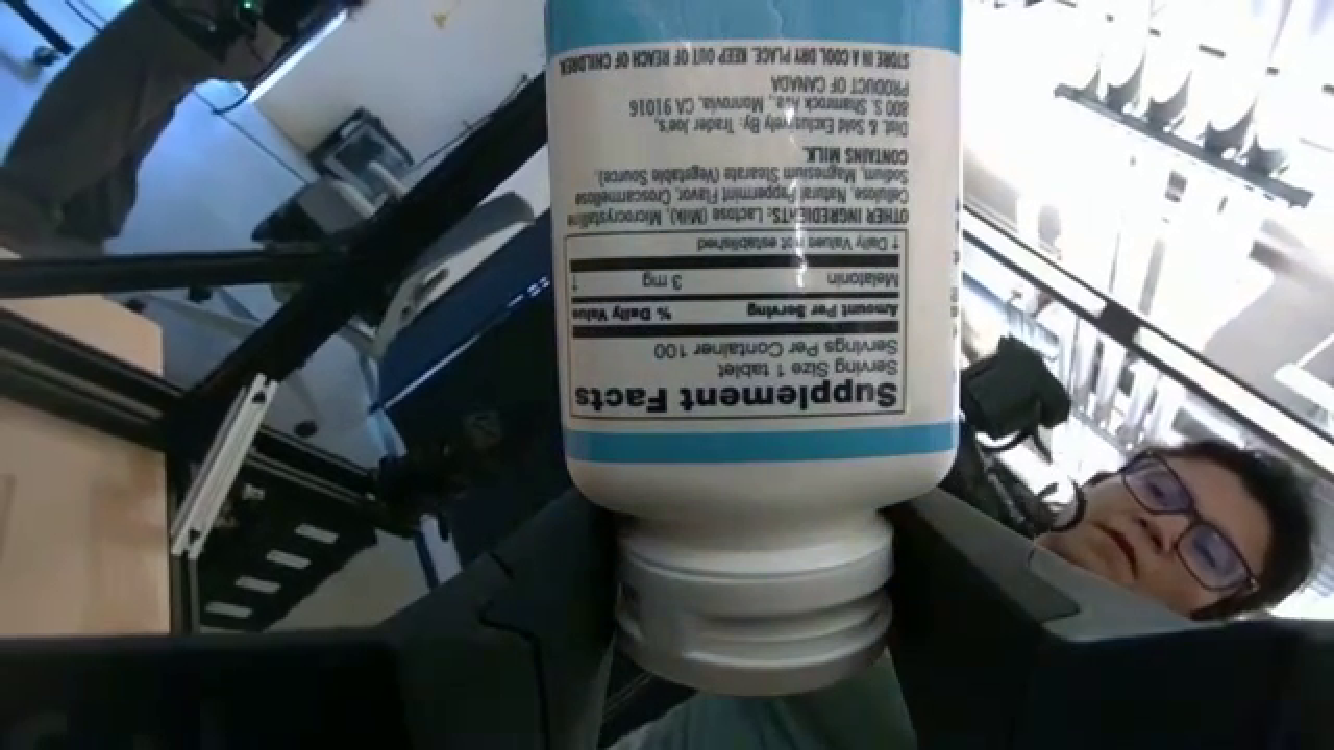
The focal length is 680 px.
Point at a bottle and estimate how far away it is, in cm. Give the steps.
Position in the image: (761, 248)
Endpoints: (558, 348), (956, 345)
Apparent size = √((956 − 558)² + (348 − 345)²) = 398 px
Physical size ≈ 4.7 cm
Distance = focal length × physical size ÷ apparent size = 680 × 4.7 ÷ 398 = 8.0 cm
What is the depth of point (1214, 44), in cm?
211.8
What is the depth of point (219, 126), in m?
3.527
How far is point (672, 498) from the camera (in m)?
0.076
